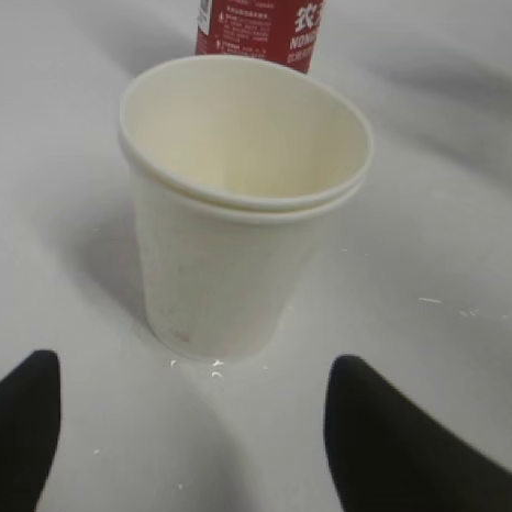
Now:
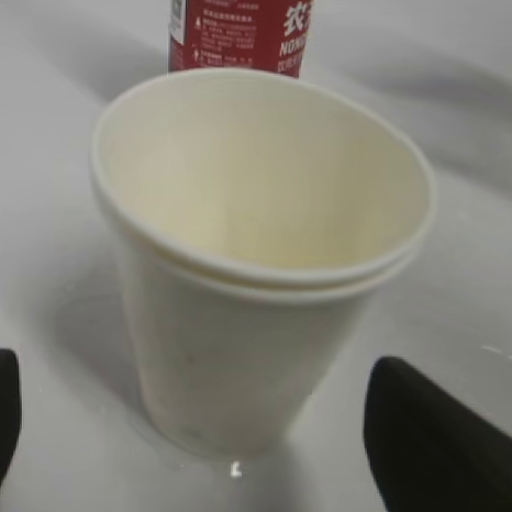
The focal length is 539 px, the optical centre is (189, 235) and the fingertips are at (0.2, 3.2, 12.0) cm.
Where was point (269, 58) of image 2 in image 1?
[280, 51]
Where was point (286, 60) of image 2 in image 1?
[295, 53]
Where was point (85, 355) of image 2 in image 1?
[102, 281]
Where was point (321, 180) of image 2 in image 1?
[298, 148]
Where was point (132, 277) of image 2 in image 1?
[144, 205]
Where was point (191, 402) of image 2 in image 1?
[184, 309]
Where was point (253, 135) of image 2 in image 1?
[248, 109]
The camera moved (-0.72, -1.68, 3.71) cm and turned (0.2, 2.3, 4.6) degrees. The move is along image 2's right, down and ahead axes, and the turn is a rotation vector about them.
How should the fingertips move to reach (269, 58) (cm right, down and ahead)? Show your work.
In image 1: (280, 51)
Lens distortion: small
Without the rotation = (280, 51) rotated by (-0.2, -2.3, -4.6) degrees = (243, 48)
Disparity in x = 243 - 269 = -26 px
Pixels from centre = 243 - 189 = 54 px
Depth = (focal length · move right - pixels from centre · move ahead) / disparity = (539 · (-0.72) - 54 · 3.71) / (-26) = (-388.08 - 200.34) / (-26) = -588.42 / (-26) = 22.6 cm
Right of the camera = (x - centre x) · depth / focal length = (269 - 189) · 22.6 / 539 = 3.4 cm
Down from the camera = (y - centre y) · depth / focal length = (58 - 235) · 22.6 / 539 = -7.4 cm
From the fingertips = (right, down, depth) - fingertips = (3.4, -7.4, 22.6) - (0.2, 3.2, 12.0) = (3.2, -10.6, 10.6) cm
Between the fingers? no
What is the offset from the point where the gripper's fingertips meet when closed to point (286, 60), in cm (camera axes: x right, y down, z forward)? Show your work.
In image 1: (295, 53)
Lens distortion: small
Without the rotation = (295, 53) rotated by (-0.2, -2.3, -4.6) degrees = (258, 49)
Disparity in x = 258 - 286 = -28 px
Pixels from centre = 258 - 189 = 69 px
Depth = (focal length · move right - pixels from centre · move ahead) / disparity = (539 · (-0.72) - 69 · 3.71) / (-28) = (-388.08 - 255.99) / (-28) = -644.07 / (-28) = 23.0 cm
Right of the camera = (x - centre x) · depth / focal length = (286 - 189) · 23.0 / 539 = 4.1 cm
Down from the camera = (y - centre y) · depth / focal length = (60 - 235) · 23.0 / 539 = -7.5 cm
From the fingertips = (right, down, depth) - fingertips = (4.1, -7.5, 23.0) - (0.2, 3.2, 12.0) = (3.9, -10.7, 11.0) cm
Between the fingers? no
